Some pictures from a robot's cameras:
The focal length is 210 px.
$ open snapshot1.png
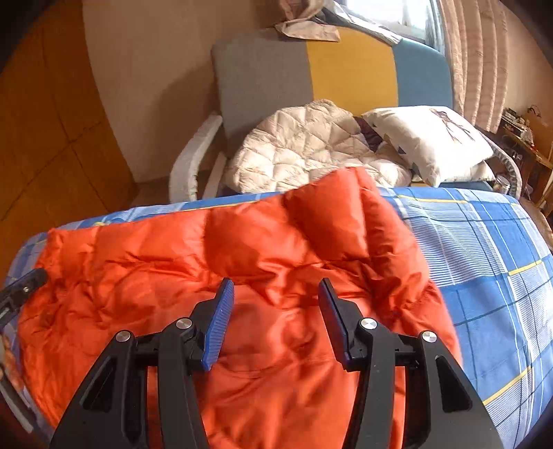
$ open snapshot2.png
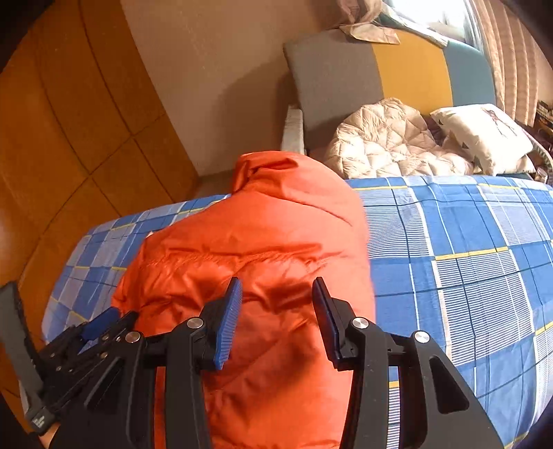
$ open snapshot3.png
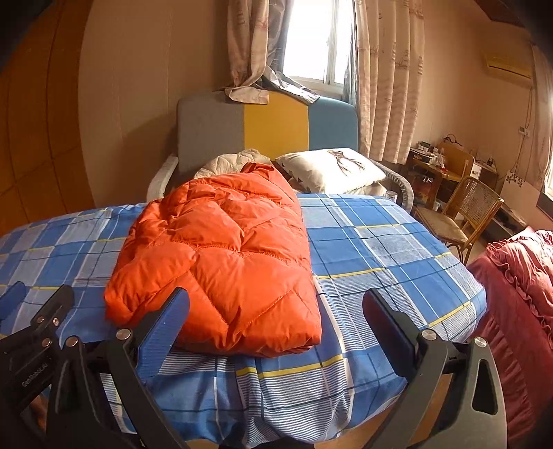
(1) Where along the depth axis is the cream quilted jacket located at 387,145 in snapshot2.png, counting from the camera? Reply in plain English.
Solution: Roughly 61.8 cm.
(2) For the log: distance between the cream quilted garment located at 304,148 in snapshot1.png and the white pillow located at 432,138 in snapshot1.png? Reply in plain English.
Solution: Close to 39.5 cm.
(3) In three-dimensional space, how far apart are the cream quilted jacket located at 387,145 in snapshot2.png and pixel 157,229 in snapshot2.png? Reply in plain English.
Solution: approx 74.2 cm
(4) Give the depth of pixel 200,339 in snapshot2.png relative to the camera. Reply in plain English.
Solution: It's 6.7 cm away.
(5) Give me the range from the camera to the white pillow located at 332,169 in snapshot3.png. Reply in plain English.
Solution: 88.3 cm from the camera.
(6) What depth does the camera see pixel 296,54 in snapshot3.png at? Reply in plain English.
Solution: The camera is 110.5 cm from pixel 296,54 in snapshot3.png.
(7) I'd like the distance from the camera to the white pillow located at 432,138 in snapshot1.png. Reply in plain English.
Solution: It's about 43.8 cm away.
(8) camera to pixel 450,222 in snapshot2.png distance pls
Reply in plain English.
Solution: Approximately 25.7 cm.
